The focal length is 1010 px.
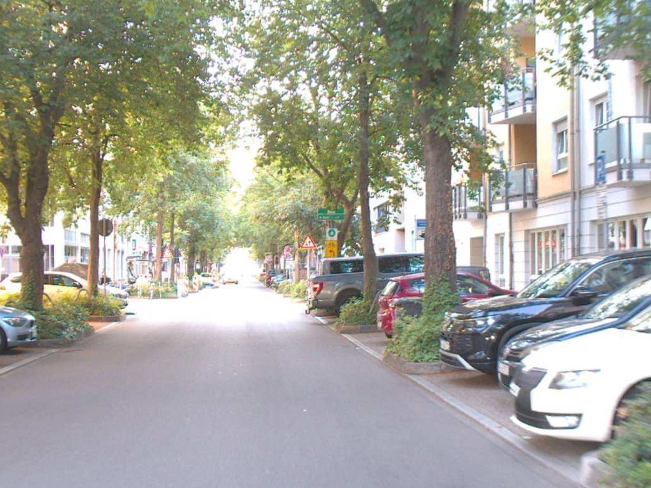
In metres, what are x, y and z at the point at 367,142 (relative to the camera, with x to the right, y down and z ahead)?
(1.05, -2.42, 25.58)

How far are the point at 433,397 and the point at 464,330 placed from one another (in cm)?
117

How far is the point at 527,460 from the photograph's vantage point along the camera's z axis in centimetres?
873

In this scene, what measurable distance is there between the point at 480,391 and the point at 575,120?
16.7 metres

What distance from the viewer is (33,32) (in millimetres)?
18916

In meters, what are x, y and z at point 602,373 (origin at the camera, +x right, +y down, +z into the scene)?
(2.30, 1.02, 8.51)

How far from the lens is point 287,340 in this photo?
23.5 m

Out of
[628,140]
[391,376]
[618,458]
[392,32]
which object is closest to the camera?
[618,458]

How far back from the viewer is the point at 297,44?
2691cm

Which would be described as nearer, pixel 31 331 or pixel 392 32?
pixel 392 32

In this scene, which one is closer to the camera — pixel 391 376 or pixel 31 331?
pixel 391 376

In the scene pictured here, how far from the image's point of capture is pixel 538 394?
8.88 meters

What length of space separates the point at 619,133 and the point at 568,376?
49.1 ft

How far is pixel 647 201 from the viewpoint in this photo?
930 inches

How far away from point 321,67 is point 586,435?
22.5 m

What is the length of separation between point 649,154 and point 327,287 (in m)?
11.9

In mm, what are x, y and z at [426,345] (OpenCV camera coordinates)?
(1605, 1538, 16148)

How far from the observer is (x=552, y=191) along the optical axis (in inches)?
1211

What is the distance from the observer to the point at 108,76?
2131 centimetres

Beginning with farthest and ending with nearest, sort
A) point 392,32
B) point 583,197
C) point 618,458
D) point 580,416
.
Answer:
point 583,197 → point 392,32 → point 580,416 → point 618,458

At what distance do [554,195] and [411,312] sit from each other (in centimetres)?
1170

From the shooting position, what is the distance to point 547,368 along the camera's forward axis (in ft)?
29.5
